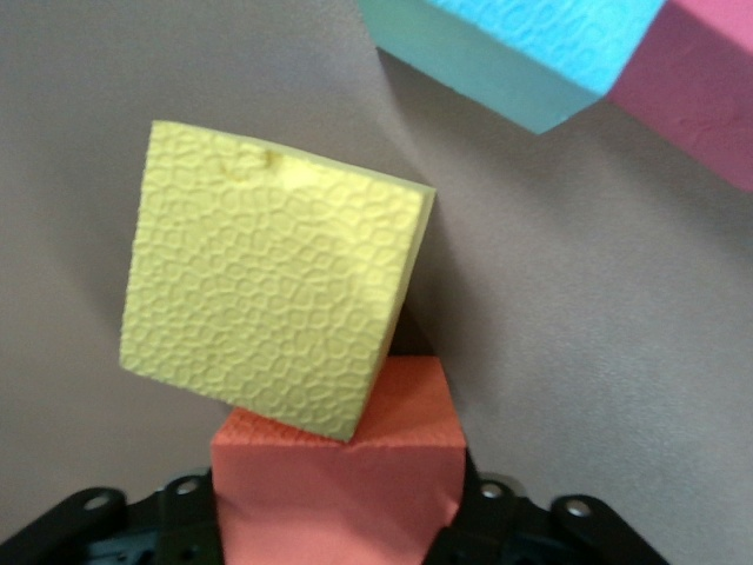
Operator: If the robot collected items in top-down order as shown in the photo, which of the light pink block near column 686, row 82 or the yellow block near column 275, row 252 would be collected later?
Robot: The yellow block
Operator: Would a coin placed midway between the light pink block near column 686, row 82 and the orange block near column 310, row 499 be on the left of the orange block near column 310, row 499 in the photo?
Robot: No
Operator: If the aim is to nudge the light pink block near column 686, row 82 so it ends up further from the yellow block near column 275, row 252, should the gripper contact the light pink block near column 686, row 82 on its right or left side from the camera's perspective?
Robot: Left
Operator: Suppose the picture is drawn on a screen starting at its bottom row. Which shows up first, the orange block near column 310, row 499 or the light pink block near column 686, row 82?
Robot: The orange block
